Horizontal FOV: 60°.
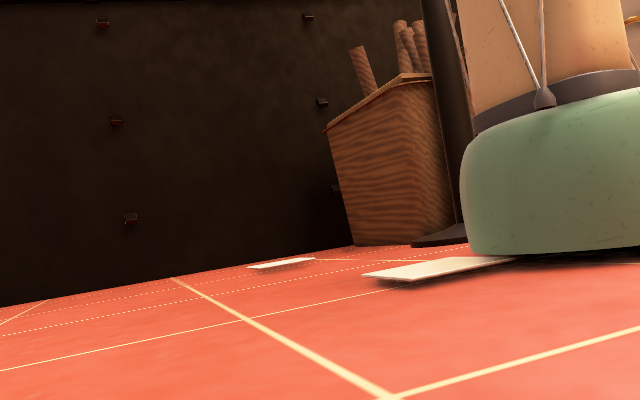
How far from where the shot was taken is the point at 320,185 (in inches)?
98.86

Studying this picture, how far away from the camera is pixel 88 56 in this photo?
7.383 feet

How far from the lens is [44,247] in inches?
83.98

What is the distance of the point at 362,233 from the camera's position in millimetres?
2205

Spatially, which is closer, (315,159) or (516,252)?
(516,252)

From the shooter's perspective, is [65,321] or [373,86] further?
[373,86]

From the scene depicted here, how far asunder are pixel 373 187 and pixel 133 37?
118.8 cm

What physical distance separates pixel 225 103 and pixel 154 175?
433 mm

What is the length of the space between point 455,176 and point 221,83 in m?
1.193

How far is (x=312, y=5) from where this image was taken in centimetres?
258.4

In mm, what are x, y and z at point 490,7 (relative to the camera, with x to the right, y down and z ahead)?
(271, -306, 887)

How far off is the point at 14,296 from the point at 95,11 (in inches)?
45.93

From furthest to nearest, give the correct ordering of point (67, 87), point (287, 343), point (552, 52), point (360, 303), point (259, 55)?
point (259, 55) → point (67, 87) → point (552, 52) → point (360, 303) → point (287, 343)

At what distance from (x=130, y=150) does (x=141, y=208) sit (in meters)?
0.240

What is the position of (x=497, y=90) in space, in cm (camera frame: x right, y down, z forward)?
(28.5, -17.6, 89.7)

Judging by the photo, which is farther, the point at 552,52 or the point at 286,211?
the point at 286,211

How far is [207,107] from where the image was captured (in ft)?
7.819

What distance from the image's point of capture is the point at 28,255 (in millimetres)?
2113

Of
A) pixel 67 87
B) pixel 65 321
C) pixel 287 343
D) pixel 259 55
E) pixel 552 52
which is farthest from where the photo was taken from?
pixel 259 55

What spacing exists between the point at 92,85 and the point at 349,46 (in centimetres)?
114.9

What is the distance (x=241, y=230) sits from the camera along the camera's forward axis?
2.379 m

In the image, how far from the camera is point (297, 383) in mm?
399

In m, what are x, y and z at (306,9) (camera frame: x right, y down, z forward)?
(-0.062, -0.878, 2.572)
